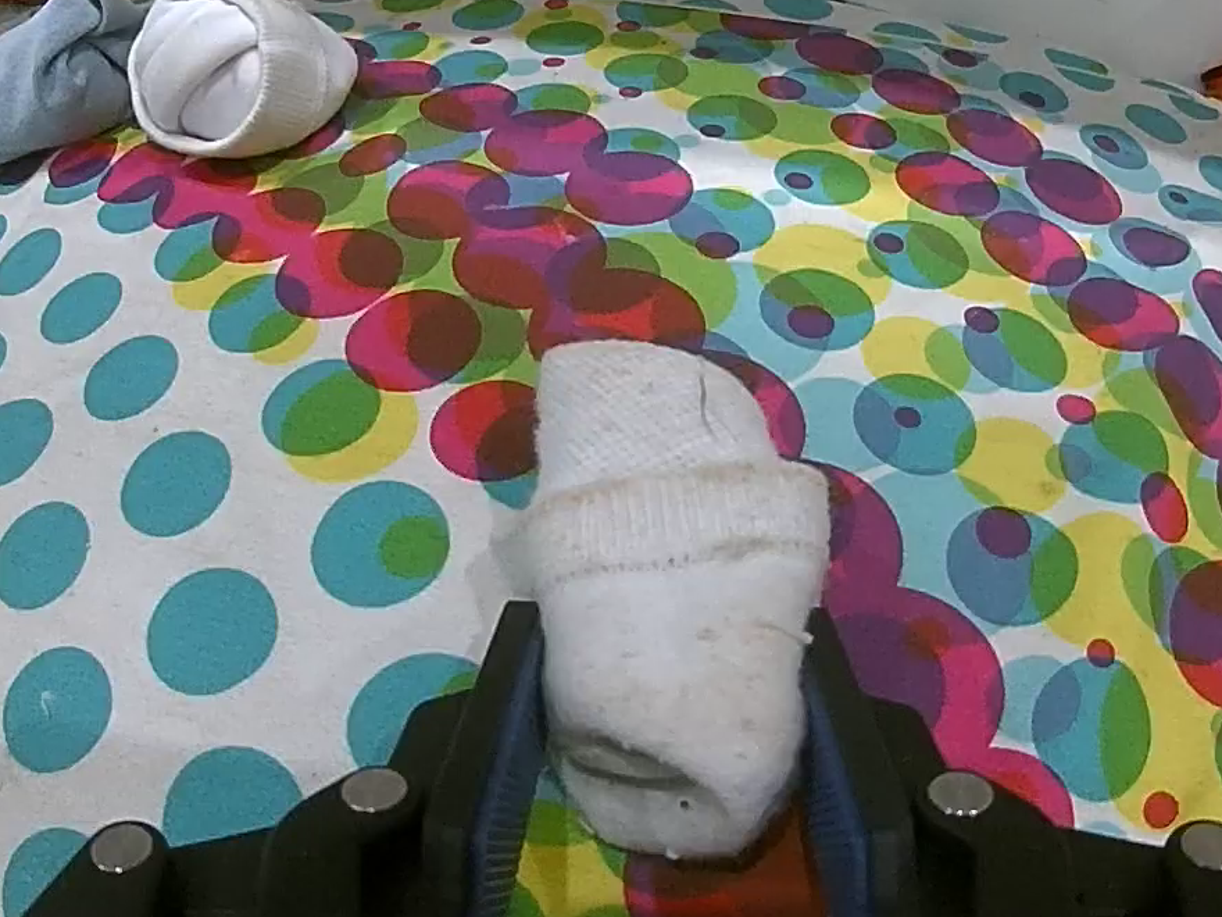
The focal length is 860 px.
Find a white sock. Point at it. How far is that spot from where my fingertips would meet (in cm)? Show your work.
Where the fingertips would meet: pixel (665, 636), depth ≈ 12.9 cm
White sock: pixel (678, 549), depth ≈ 10.8 cm
Ahead = object depth − fingertip depth = 10.8 − 12.9 = -2.1 cm
Right of the fingertips ≈ 0.1 cm
Down from the fingertips ≈ -1.8 cm
Total distance = √(ahead² + right² + down²) = √((-2.1)² + 0.1² + (-1.8)²) = 2.8 cm
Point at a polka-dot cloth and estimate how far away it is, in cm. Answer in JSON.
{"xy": [122, 474], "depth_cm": 14.6}
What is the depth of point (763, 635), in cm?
10.1
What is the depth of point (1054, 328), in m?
0.179
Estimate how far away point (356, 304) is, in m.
0.177
